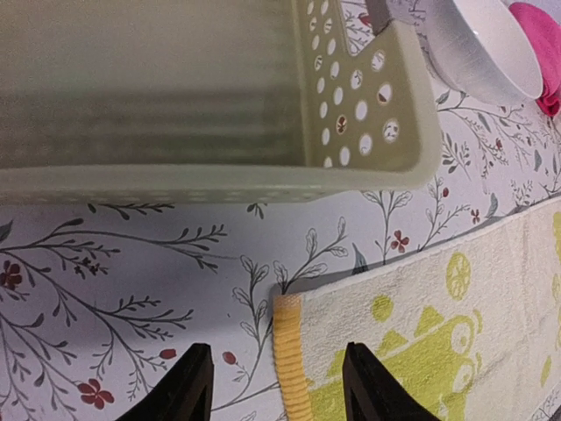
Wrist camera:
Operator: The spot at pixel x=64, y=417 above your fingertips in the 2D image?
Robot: no
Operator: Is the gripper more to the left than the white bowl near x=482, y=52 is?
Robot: yes
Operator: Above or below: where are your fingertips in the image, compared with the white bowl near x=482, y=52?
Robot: below
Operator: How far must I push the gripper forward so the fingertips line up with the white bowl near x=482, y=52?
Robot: ~10.9 cm
